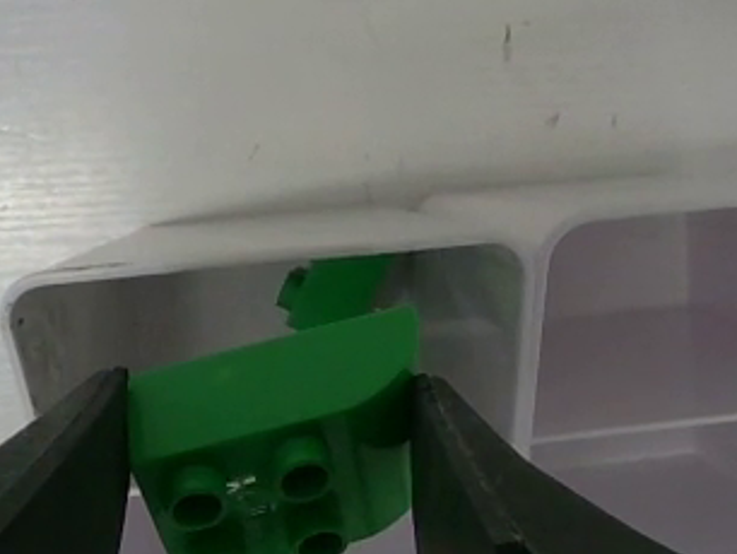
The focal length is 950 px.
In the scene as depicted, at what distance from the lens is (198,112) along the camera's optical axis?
0.955ft

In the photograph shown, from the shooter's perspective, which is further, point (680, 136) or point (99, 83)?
point (680, 136)

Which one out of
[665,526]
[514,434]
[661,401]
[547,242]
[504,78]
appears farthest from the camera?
[504,78]

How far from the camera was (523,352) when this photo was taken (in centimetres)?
18.4

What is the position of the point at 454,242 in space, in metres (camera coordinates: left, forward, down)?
(-0.015, 0.170, -0.006)

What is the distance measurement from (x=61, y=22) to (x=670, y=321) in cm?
21.2

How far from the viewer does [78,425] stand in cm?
11.6

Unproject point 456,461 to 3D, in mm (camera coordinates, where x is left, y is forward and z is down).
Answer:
(-10, 108, 21)

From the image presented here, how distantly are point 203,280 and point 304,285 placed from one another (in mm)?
38

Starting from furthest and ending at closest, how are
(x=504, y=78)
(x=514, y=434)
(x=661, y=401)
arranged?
1. (x=504, y=78)
2. (x=661, y=401)
3. (x=514, y=434)

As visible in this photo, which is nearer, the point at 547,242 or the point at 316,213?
the point at 547,242

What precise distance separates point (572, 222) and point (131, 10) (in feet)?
0.56

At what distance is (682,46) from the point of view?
310 millimetres

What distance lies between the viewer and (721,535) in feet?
0.88

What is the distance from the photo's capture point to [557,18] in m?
0.30

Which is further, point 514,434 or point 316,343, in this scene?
point 514,434

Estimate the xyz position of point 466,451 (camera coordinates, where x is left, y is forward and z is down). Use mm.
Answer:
(-11, 110, 20)

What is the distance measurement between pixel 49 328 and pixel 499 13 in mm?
182

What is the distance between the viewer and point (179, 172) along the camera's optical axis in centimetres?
29.3

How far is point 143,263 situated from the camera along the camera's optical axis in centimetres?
16.4

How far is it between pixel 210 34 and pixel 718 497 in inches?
8.26

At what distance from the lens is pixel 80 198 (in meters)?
0.29

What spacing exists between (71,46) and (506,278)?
6.68 inches
